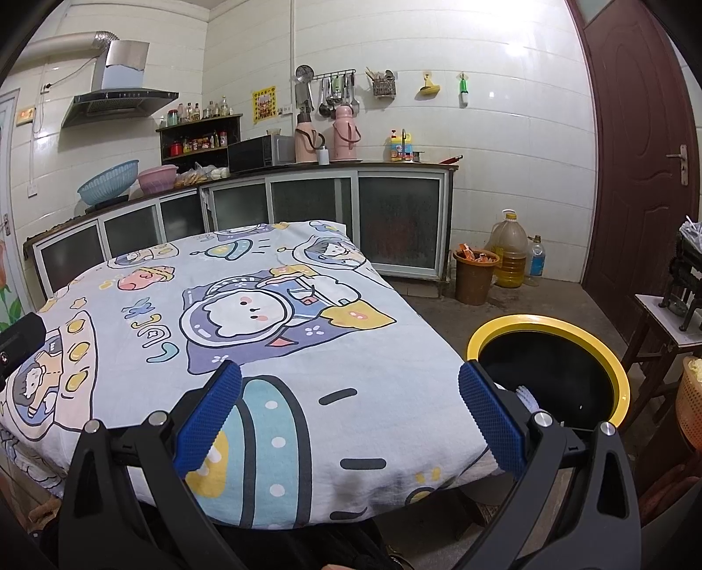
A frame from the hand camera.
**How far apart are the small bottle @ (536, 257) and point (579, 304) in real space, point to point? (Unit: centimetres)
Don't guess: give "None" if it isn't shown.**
46

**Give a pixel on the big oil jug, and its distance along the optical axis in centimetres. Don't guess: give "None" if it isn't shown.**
(511, 250), 150 cm

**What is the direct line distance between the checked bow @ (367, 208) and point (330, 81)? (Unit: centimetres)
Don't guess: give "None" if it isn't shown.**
None

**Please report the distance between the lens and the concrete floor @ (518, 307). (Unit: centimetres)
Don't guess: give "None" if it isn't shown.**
135

